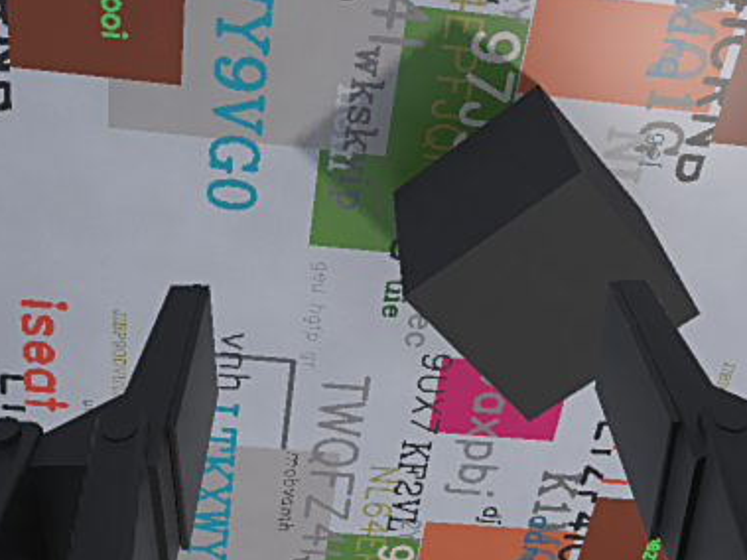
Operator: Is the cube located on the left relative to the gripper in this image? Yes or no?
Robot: no
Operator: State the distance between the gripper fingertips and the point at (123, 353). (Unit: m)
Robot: The fingertips are 0.185 m from the point at (123, 353).
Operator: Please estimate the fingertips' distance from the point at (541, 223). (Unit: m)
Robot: I estimate 0.082 m.
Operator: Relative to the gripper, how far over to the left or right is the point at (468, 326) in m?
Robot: 0.020 m right, approximately.
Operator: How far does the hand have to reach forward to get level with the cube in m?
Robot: Close to 0.071 m.
